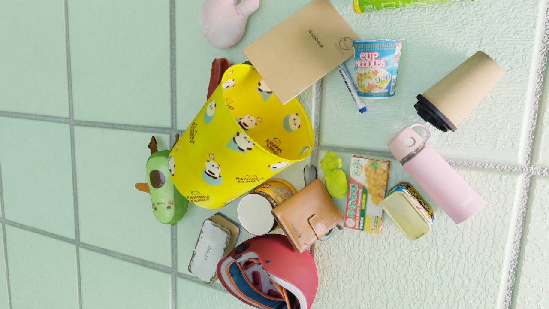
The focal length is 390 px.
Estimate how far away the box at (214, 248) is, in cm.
100.4
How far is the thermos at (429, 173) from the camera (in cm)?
74.6
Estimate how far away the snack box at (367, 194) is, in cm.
82.6
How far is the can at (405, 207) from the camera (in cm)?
76.5
